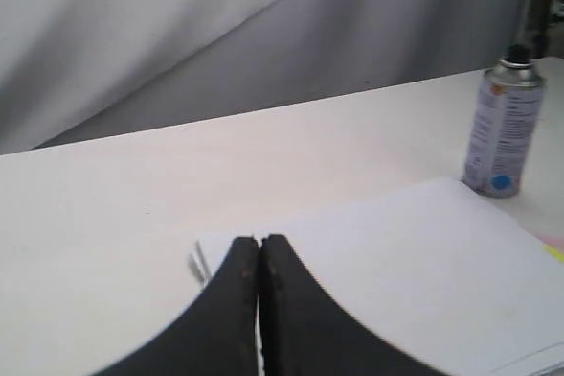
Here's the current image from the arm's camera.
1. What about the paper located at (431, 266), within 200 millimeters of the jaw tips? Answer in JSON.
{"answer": false}
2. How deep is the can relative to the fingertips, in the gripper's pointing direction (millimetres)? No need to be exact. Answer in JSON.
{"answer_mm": 367}
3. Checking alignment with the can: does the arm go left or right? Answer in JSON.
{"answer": "right"}
